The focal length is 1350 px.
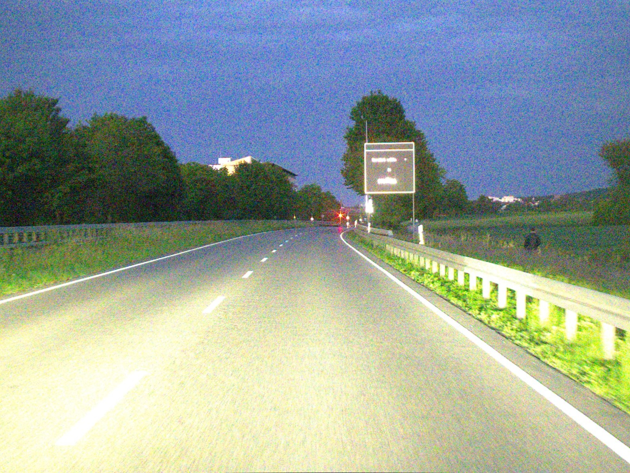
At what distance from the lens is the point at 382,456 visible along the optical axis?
337 inches

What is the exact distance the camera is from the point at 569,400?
36.5 feet

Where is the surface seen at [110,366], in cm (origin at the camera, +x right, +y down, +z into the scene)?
(-201, 127, 1329)

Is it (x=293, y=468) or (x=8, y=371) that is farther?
(x=8, y=371)

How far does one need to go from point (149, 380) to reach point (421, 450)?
4.12 meters

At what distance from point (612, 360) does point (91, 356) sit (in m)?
5.49

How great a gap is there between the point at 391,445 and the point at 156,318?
35.1 ft

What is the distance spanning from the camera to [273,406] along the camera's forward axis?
10.7 metres

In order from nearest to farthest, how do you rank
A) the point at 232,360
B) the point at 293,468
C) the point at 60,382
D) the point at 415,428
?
the point at 293,468, the point at 415,428, the point at 60,382, the point at 232,360

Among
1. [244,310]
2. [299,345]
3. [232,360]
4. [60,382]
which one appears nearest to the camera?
[60,382]

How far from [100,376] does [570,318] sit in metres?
7.75

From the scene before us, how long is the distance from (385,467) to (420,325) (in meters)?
10.4

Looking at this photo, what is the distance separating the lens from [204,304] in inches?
869

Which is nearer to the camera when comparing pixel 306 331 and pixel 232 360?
pixel 232 360

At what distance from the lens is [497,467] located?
27.0 feet

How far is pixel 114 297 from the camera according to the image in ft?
79.0

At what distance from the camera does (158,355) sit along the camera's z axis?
14.5 meters

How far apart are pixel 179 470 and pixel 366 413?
251 cm

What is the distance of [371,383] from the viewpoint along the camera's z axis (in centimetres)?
1216

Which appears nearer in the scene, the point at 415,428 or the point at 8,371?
the point at 415,428

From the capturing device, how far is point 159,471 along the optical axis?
7.98 m

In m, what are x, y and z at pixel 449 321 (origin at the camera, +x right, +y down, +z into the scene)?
(1.92, 1.20, 19.28)

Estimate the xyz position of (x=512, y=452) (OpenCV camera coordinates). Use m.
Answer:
(1.28, 1.39, 8.74)
